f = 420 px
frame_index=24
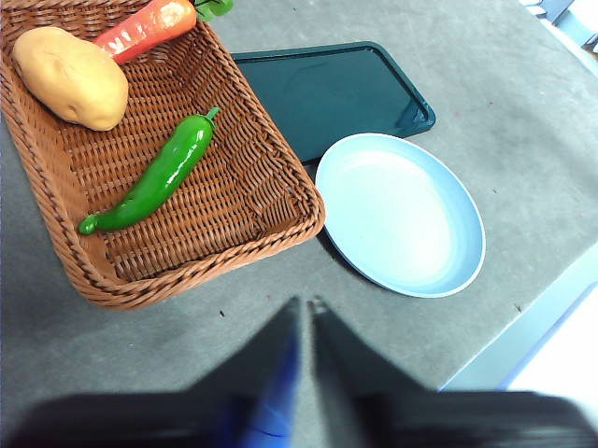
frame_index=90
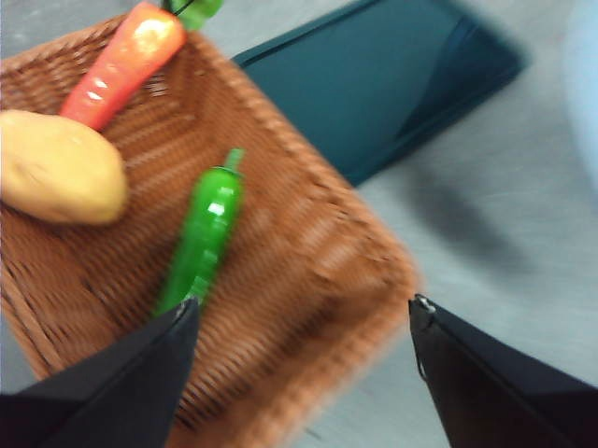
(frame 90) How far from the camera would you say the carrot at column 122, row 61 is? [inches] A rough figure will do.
The camera is 12 inches from the carrot at column 122, row 61.
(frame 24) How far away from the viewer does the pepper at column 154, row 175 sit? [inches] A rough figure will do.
Roughly 14 inches from the viewpoint.
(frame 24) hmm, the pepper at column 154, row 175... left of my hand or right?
From what I can see, left.
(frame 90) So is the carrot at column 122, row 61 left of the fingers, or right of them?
Left, that's it.
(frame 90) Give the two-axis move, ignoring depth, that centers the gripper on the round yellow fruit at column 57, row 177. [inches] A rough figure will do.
That's 6 inches to the left and 0 inches up.
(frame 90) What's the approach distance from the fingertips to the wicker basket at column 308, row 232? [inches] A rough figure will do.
Approx. 7 inches.
